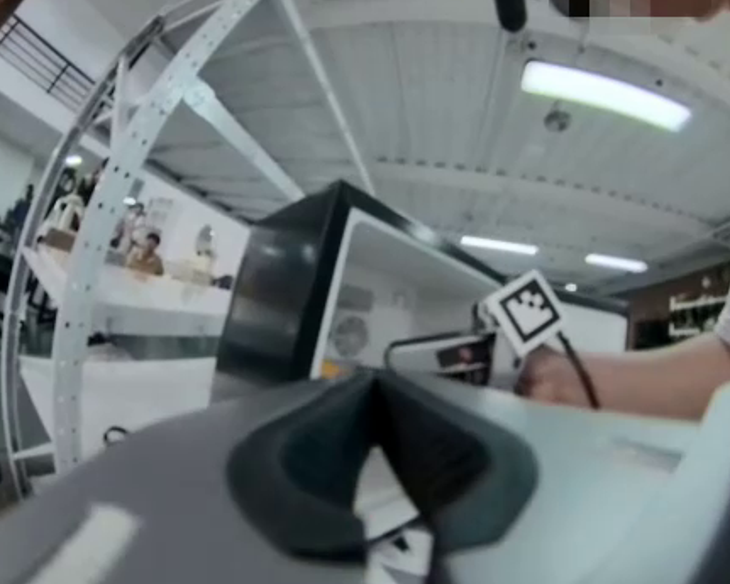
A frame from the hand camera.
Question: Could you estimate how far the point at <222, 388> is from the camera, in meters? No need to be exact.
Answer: 0.38 meters.

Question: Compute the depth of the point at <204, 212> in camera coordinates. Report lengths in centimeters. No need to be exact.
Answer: 363 centimeters.

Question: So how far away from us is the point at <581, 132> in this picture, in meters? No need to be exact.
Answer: 1.48 meters.

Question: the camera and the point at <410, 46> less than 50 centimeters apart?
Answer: No.

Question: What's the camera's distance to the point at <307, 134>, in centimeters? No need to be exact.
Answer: 101 centimeters.

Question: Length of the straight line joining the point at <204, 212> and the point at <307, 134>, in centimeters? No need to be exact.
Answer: 357 centimeters.

